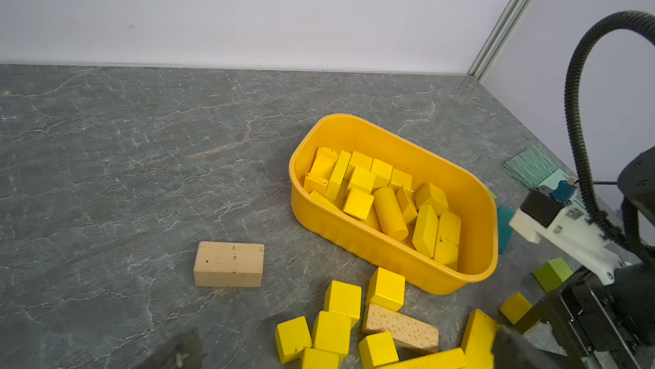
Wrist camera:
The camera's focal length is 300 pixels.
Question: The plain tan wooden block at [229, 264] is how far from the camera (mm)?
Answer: 274 mm.

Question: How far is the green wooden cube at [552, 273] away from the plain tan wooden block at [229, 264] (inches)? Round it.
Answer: 15 in.

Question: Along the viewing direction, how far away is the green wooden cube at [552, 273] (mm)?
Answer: 384 mm.

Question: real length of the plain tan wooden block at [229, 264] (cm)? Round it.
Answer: 6 cm.

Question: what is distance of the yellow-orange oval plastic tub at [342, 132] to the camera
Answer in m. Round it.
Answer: 0.42 m.

